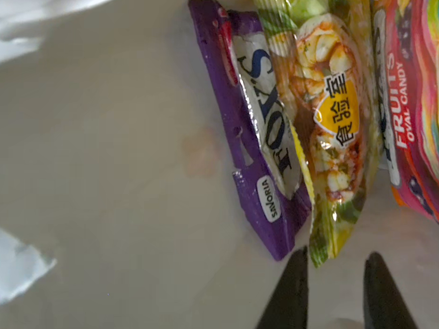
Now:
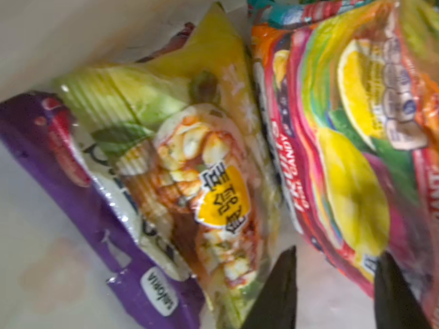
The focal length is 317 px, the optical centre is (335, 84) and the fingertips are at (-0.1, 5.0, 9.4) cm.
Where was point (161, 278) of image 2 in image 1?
[271, 187]
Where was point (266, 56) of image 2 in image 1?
out of view
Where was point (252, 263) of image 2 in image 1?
[351, 183]
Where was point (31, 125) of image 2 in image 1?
[210, 23]
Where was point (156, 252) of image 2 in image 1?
[272, 162]
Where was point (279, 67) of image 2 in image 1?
out of view
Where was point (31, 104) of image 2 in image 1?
[213, 8]
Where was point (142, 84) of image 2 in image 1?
out of view
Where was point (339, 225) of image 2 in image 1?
out of view
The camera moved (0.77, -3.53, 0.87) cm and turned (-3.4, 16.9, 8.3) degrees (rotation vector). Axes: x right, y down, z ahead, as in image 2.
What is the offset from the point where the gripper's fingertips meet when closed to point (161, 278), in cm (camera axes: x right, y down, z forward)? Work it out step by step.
Same point in image 1: (271, 187)
Lens distortion: small
Corrected for the turn = (271, 187) rotated by (3.4, -16.9, -8.3) degrees = (183, 192)
Shift in y = 192 - 278 = -86 px
Pixels from centre = 192 - 84 = 108 px
Depth = (focal length * move down - pixels from centre * move ahead) / shift = (317 * (-3.53) - 108 * 0.87) / (-86) = (-1119.01 - 93.96) / (-86) = -1212.97 / (-86) = 14.1 cm
Right of the camera ~ -7.7 cm
Down from the camera ~ 8.1 cm
Offset = (right, down, depth) - fingertips = (-7.7, 8.1, 14.1) - (-0.1, 5.0, 9.4) = (-7.6, 3.1, 4.7) cm
Between the fingers? no
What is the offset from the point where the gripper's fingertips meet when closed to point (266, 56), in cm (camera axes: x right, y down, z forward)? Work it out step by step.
Same point in image 1: out of view, so can't triangulate
Depth by eye ~ 14.6 cm
Right of the camera = (x - centre x) * depth / focal length = (266 - 335) * 14.6 / 317 = -3.2 cm
Down from the camera = (y - centre y) * depth / focal length = (56 - 84) * 14.6 / 317 = -1.3 cm
Offset = (right, down, depth) - fingertips = (-3.2, -1.3, 14.6) - (-0.1, 5.0, 9.4) = (-3.1, -6.3, 5.2) cm
Between the fingers? no
